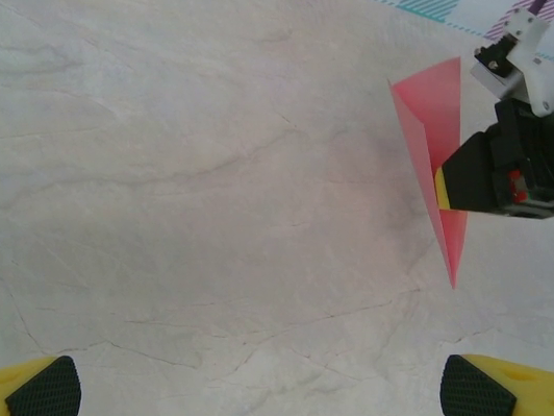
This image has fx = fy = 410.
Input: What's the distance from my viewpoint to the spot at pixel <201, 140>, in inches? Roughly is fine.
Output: The camera is 14 in from the spot at pixel <201, 140>.
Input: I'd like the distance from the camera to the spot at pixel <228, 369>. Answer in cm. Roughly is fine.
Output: Close to 27 cm.
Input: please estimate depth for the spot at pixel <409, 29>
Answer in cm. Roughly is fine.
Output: About 59 cm.
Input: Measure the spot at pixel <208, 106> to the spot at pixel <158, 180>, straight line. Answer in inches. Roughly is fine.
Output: Best guess: 4 in.
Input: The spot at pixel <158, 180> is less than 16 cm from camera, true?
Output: No
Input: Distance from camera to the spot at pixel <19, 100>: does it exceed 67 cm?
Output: No
